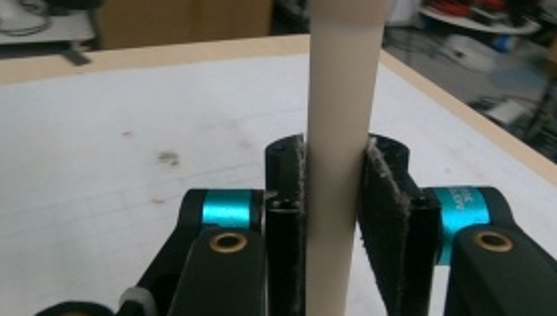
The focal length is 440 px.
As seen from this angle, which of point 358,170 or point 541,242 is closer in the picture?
point 358,170

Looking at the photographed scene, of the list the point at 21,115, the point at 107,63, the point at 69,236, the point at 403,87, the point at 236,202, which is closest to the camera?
the point at 236,202

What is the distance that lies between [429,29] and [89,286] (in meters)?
2.838

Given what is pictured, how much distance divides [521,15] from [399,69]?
264.5 cm

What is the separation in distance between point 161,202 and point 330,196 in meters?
0.263

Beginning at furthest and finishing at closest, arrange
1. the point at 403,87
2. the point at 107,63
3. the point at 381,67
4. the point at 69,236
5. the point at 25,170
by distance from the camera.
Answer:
the point at 381,67 > the point at 403,87 > the point at 107,63 > the point at 25,170 > the point at 69,236

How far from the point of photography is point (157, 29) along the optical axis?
179.0 centimetres

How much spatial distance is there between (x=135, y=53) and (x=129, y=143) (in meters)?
0.204

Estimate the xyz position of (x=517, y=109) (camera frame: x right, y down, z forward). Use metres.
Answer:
(0.915, -0.185, 1.644)

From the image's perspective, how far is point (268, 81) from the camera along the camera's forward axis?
525mm

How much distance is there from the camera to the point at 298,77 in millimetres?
545

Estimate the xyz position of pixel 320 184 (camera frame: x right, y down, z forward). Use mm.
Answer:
(10, 6, 98)

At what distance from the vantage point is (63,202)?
329 mm

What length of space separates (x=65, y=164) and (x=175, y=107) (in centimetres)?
12.7

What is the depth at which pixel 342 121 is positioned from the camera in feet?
0.300

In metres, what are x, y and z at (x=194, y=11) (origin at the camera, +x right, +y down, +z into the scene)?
(-0.349, -0.609, 1.812)

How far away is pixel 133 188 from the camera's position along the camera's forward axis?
35.0 cm

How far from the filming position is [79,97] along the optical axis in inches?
17.64

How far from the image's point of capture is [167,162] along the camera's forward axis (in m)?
0.381

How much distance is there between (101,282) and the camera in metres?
0.276

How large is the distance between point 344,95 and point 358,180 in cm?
2.1

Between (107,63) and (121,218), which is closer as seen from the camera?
(121,218)
